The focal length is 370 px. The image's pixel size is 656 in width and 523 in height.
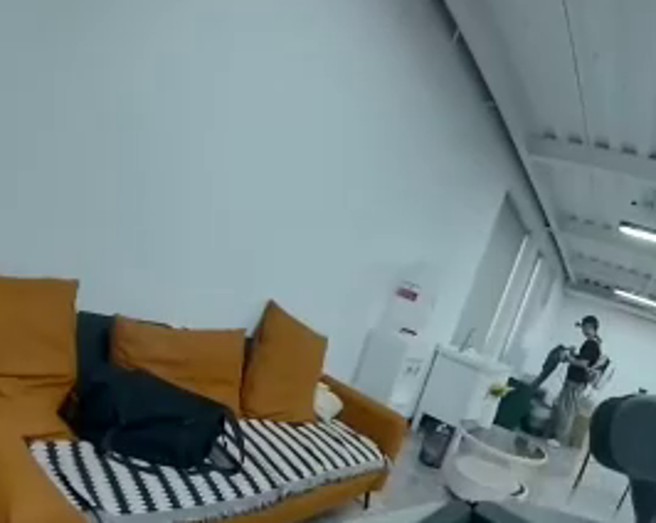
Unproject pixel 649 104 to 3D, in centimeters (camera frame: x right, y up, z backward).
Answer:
(199.5, 116.6, -178.3)

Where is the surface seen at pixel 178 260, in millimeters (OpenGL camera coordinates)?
(-578, 12, -1511)

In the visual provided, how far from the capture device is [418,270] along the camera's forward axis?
233.3cm

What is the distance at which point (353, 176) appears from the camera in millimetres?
2007

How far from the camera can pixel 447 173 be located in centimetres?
257.4

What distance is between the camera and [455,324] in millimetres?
3201

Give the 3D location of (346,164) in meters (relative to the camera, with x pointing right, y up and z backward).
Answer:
(0.082, 0.499, -1.951)

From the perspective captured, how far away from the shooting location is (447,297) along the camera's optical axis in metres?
2.982

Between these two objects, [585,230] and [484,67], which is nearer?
[484,67]

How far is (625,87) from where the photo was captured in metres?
1.820

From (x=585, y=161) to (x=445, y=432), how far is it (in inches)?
100.11

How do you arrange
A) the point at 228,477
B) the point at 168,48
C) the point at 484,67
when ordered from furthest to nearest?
1. the point at 484,67
2. the point at 168,48
3. the point at 228,477

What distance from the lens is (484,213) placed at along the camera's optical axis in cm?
309.2

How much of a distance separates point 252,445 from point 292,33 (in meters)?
1.637

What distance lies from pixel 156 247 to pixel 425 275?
1511 mm

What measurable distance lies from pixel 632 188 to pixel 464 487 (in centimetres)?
311.5

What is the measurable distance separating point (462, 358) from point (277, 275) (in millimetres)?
1801

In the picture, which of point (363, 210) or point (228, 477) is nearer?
point (228, 477)

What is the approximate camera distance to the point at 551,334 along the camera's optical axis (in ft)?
16.537

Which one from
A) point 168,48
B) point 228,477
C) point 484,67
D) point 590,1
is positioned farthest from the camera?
point 484,67

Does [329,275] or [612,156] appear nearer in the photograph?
[329,275]

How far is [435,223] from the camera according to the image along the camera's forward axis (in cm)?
261.3

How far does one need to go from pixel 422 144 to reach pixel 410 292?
95.2cm
